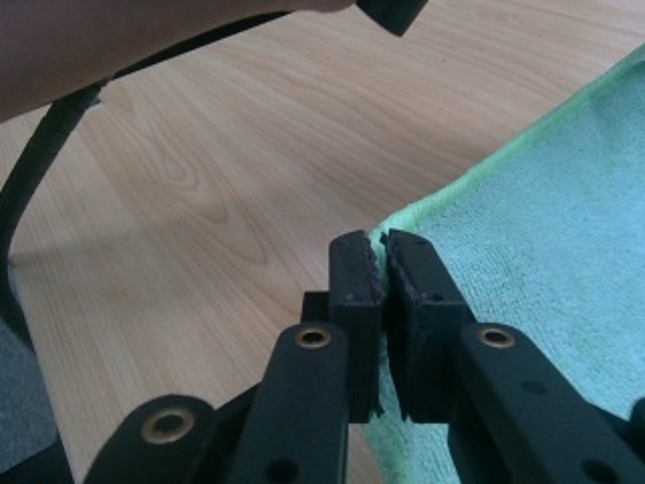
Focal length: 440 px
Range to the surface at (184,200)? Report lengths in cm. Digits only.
24.7
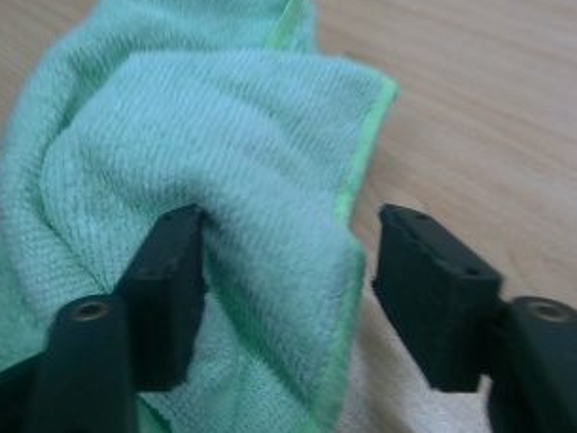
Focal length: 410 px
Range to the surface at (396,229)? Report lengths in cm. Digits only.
9.0
